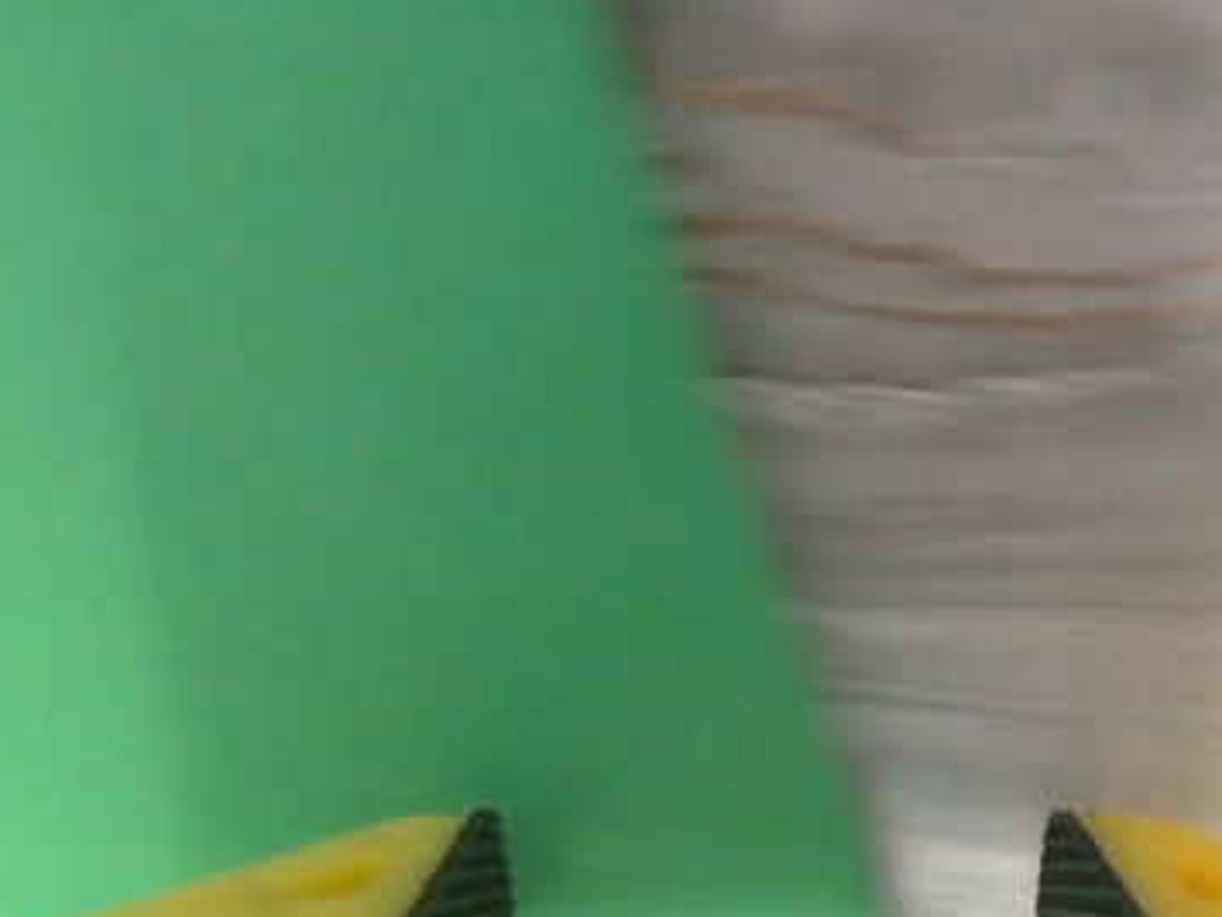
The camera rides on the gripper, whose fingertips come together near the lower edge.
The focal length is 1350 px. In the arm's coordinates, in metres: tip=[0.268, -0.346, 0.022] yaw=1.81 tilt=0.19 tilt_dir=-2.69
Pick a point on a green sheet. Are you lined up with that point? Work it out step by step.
Green sheet: at (183, 461)
Where the gripper would land: (777, 834)
Error right in the picture ≈ -0.041 m
Error up in the picture ≈ 0.029 m
Picture right, in the arm's axes = (cos(yaw), sin(yaw)) = (cos(1.81), sin(1.81)) = (-0.237, 0.972)
Picture up, in the arm's axes = (-sin(yaw), cos(yaw)) = (-0.972, -0.237)
Move = error right × picture right + error up × picture up = -0.041 × (-0.237, 0.972) + 0.029 × (-0.972, -0.237) = (-0.018, -0.047) m
New position = tip + move = (0.268, -0.346) + (-0.018, -0.047) = (0.250, -0.393) m
Distance to move = √((-0.018)² + (-0.047)²) = 0.050 m
Lined up (within 0.02 m)? 0.050 ≥ 0.02, so no
